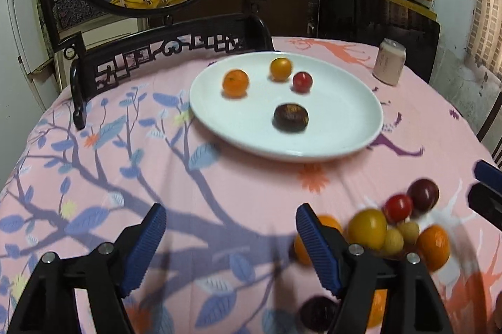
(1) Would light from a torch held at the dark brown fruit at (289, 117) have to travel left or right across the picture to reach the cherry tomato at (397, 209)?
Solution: right
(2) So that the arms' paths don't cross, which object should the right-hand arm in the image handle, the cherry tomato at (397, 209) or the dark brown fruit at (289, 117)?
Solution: the cherry tomato
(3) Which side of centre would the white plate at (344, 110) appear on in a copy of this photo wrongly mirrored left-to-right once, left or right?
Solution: left
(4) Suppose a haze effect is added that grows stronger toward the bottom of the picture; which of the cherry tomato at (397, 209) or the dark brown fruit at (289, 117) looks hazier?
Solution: the cherry tomato
